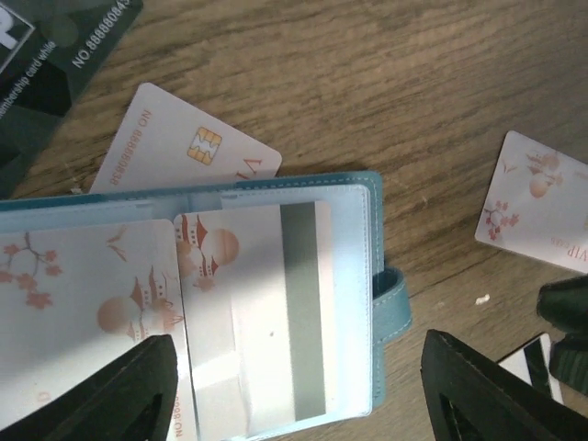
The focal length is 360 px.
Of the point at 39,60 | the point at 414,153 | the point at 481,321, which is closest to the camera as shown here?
the point at 39,60

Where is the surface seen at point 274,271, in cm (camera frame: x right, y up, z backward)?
(-0.8, -1.7, -12.7)

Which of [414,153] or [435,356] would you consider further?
[414,153]

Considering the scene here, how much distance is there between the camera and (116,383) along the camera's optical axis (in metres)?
0.066

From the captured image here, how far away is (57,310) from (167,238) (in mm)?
38

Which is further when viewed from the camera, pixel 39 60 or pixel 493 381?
pixel 39 60

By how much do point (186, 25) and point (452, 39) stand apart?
10.9cm

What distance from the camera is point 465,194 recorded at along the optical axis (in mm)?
165

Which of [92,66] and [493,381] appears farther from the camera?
[92,66]

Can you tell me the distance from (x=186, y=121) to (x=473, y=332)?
0.164m

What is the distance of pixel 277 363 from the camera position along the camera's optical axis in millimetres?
132

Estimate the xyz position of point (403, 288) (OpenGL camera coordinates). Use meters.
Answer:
(0.043, -0.026, -0.146)

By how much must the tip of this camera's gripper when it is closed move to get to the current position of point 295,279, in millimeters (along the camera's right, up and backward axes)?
(-1, 15, -34)

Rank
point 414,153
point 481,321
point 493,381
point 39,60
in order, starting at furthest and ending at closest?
point 481,321 → point 414,153 → point 39,60 → point 493,381

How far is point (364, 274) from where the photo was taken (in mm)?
137

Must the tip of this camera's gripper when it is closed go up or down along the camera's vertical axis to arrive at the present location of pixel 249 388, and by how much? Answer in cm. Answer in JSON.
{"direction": "down", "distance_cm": 2.5}

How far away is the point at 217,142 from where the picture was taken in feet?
0.419

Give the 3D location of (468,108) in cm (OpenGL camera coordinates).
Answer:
(7.6, 5.1, -15.9)

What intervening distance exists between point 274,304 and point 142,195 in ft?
0.191

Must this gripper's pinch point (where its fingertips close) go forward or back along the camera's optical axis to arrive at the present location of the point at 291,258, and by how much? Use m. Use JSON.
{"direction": "forward", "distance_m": 0.033}

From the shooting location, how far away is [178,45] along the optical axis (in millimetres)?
121

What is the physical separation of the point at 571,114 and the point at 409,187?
3.93 inches

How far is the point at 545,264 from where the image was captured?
18.8 centimetres

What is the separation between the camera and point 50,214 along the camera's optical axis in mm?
106

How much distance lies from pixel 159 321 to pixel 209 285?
19 mm

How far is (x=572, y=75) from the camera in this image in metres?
0.175

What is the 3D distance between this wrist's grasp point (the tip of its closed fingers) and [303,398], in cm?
5.3
